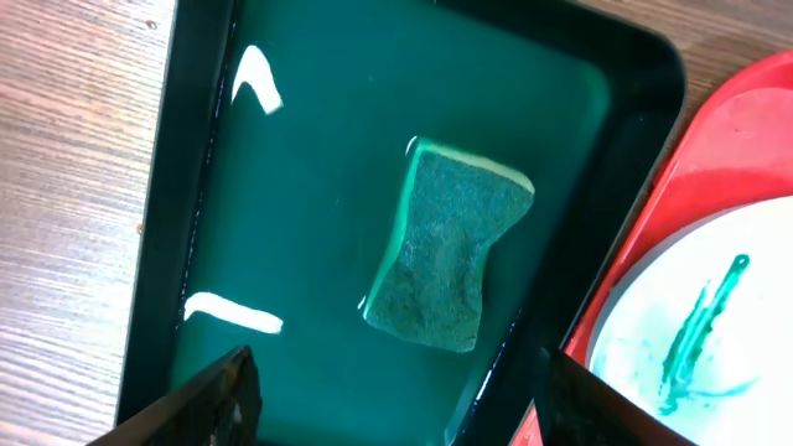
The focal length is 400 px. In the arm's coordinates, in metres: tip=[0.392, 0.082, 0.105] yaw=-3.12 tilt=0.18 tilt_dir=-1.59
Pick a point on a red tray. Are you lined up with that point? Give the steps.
Red tray: pixel (700, 175)
Spot straight below the gripper: (394, 245)
Gap right in the picture ~ 0.152 m
Gap up in the picture ~ 0.029 m
Picture right, in the arm's axes = (cos(yaw), sin(yaw)) = (cos(-3.12), sin(-3.12)) = (-1.000, -0.022)
Picture up, in the arm's axes = (-sin(yaw), cos(yaw)) = (0.022, -1.000)
Move = gap right * picture right + gap up * picture up = 0.152 * (-1.000, -0.022) + 0.029 * (0.022, -1.000) = (-0.151, -0.032) m
Goal = tip + move = (0.392, 0.082) + (-0.151, -0.032) = (0.241, 0.050) m
Distance to move = sqrt((-0.151)**2 + (-0.032)**2) = 0.154 m
Lined up (within 0.02 m)? 0.154 >= 0.02, so no
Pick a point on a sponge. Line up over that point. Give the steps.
Sponge: pixel (446, 242)
Spot straight below the gripper: (394, 245)
Gap right in the picture ~ 0.023 m
Gap up in the picture ~ 0.003 m
Picture right, in the arm's axes = (cos(yaw), sin(yaw)) = (cos(-3.12), sin(-3.12)) = (-1.000, -0.022)
Picture up, in the arm's axes = (-sin(yaw), cos(yaw)) = (0.022, -1.000)
Move = gap right * picture right + gap up * picture up = 0.023 * (-1.000, -0.022) + 0.003 * (0.022, -1.000) = (-0.023, -0.004) m
Goal = tip + move = (0.392, 0.082) + (-0.023, -0.004) = (0.369, 0.078) m
Distance to move = sqrt((-0.023)**2 + (-0.004)**2) = 0.023 m
Lined up to begin with (within 0.02 m)? 0.023 >= 0.02, so no
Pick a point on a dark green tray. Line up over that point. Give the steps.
Dark green tray: pixel (311, 149)
Spot straight below the gripper: (394, 245)
Gap right in the picture ~ -0.039 m
Gap up in the picture ~ 0.040 m
Picture right, in the arm's axes = (cos(yaw), sin(yaw)) = (cos(-3.12), sin(-3.12)) = (-1.000, -0.022)
Picture up, in the arm's axes = (-sin(yaw), cos(yaw)) = (0.022, -1.000)
Move = gap right * picture right + gap up * picture up = -0.039 * (-1.000, -0.022) + 0.040 * (0.022, -1.000) = (0.040, -0.039) m
Goal = tip + move = (0.392, 0.082) + (0.040, -0.039) = (0.432, 0.043) m
Distance to move = sqrt(0.040**2 + (-0.039)**2) = 0.056 m
Lined up to begin with (within 0.02 m)? 0.056 >= 0.02, so no
